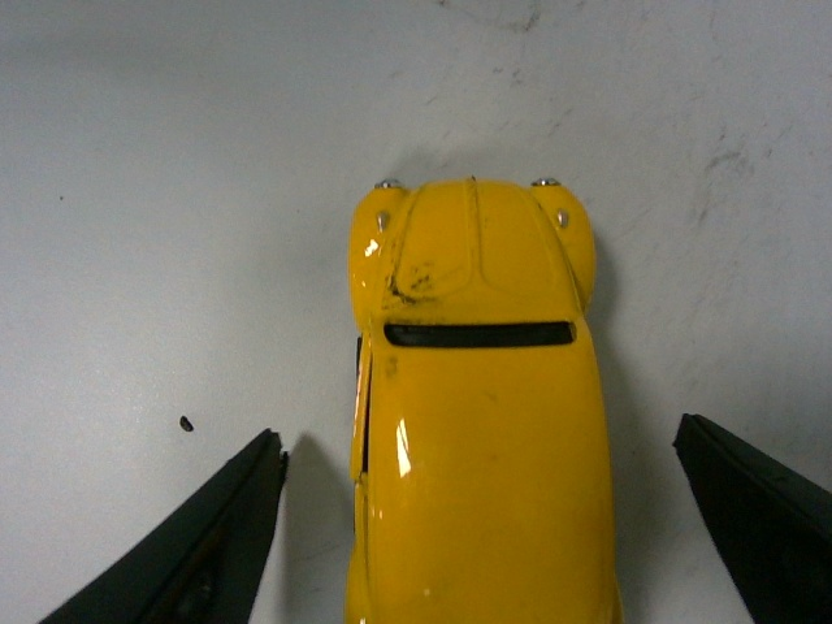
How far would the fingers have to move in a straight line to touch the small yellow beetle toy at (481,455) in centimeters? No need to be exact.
2 centimeters

